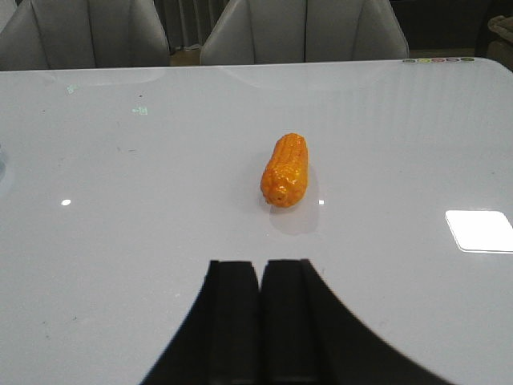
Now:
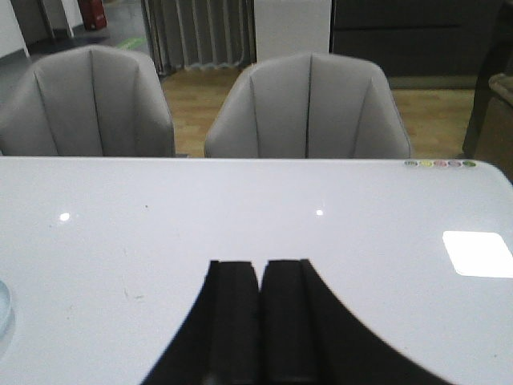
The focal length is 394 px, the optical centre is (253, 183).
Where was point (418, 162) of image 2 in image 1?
[416, 60]
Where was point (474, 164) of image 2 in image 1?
[473, 59]
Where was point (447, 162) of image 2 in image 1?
[445, 59]
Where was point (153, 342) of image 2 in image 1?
[144, 173]
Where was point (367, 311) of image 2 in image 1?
[361, 151]
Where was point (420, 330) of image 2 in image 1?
[414, 160]
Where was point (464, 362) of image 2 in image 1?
[459, 179]
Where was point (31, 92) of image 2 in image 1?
[27, 18]
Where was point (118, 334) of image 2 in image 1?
[108, 170]
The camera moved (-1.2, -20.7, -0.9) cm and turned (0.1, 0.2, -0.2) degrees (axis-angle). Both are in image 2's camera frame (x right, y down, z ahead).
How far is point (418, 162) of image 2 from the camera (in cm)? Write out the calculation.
In image 1: (416, 60)
Lens distortion: small
Corrected for the turn = (416, 60) rotated by (-0.1, -0.2, 0.2) degrees = (415, 61)
Shift in y = 61 - 162 = -101 px
Pixels from centre = 61 - 183 = -122 px
Depth = (focal length * move down - pixels from centre * move ahead) / shift = (394 * (-20.7) - (-122) * (-0.9)) / (-101) = (-8155.8 - 109.8) / (-101) = -8265.6 / (-101) = 81.8 cm
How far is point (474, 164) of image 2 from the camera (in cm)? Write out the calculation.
In image 1: (473, 59)
Lens distortion: small
Corrected for the turn = (473, 59) rotated by (-0.1, -0.2, 0.2) degrees = (472, 61)
Shift in y = 61 - 164 = -103 px
Pixels from centre = 61 - 183 = -122 px
Depth = (focal length * move down - pixels from centre * move ahead) / shift = (394 * (-20.7) - (-122) * (-0.9)) / (-103) = (-8155.8 - 109.8) / (-103) = -8265.6 / (-103) = 80.2 cm
